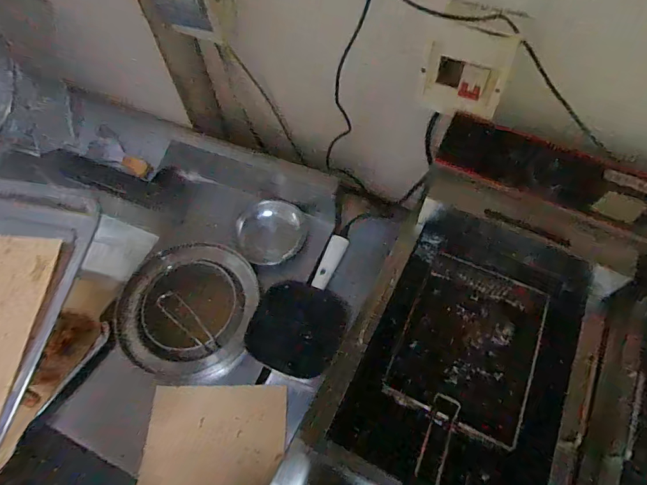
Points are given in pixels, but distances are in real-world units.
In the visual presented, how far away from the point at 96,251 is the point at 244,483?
730 millimetres

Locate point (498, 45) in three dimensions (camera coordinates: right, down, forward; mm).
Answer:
(233, -263, 523)

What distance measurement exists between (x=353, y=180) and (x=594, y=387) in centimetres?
59.9

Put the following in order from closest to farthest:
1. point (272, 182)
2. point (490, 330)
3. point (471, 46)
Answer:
1. point (471, 46)
2. point (490, 330)
3. point (272, 182)

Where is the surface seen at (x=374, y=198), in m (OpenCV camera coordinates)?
(0.119, -0.104, 0.916)

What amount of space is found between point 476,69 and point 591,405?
0.479 meters

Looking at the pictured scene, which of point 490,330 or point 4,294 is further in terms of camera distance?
point 490,330

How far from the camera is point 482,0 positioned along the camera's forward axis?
1.764ft

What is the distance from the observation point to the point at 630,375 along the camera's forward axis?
0.520 m

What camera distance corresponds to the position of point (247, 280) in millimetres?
911

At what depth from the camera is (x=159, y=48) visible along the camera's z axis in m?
0.841

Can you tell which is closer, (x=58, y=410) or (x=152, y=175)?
(x=58, y=410)

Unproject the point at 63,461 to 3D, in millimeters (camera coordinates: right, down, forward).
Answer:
(-494, 416, 743)

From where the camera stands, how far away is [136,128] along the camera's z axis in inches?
39.46

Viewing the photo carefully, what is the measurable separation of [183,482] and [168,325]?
30.2 cm

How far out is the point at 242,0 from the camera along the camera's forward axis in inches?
29.27

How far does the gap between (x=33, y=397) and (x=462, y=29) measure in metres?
1.030

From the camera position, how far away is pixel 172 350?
0.838m

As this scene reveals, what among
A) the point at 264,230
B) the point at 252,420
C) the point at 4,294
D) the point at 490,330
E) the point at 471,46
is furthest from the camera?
the point at 264,230

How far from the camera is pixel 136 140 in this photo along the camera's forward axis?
1.019 m

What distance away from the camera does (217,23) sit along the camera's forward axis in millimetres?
777

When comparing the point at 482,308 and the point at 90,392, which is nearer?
the point at 482,308

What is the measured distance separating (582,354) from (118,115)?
1.097m
